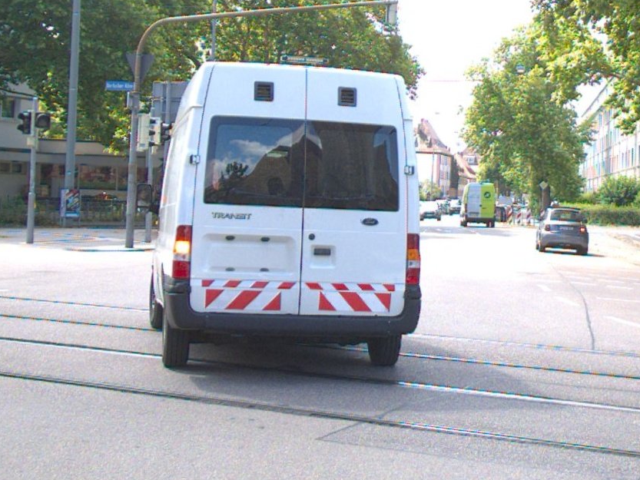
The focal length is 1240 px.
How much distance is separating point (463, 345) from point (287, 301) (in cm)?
325

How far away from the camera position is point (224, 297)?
912 centimetres

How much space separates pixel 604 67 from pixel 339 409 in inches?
1777

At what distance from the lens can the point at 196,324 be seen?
9024mm

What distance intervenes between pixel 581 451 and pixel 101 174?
73.4 metres

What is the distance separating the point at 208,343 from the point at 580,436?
3.40m

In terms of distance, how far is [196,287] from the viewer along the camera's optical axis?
356 inches

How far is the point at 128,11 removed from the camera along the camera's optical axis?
46239 mm

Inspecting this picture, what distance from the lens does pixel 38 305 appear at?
1502 cm

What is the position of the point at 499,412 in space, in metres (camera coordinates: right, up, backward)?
(1.19, -1.09, -8.20)

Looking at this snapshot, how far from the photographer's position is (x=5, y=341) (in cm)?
1171

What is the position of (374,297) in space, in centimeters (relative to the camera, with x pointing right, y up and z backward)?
(41, -41, -927)

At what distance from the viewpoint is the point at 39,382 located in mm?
9320

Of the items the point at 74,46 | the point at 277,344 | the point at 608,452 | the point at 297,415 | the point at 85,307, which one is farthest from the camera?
the point at 74,46

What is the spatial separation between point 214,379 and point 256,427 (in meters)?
1.62

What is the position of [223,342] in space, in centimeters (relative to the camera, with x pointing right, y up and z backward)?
(-70, -72, -938)

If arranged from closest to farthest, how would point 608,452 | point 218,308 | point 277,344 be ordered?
point 608,452, point 218,308, point 277,344

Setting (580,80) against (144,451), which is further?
(580,80)

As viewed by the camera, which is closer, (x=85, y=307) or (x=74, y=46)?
(x=85, y=307)

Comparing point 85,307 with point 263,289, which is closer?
point 263,289

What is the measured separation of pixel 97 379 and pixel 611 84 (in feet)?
168

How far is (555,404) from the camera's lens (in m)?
8.57

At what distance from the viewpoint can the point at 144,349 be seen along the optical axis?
11164 mm
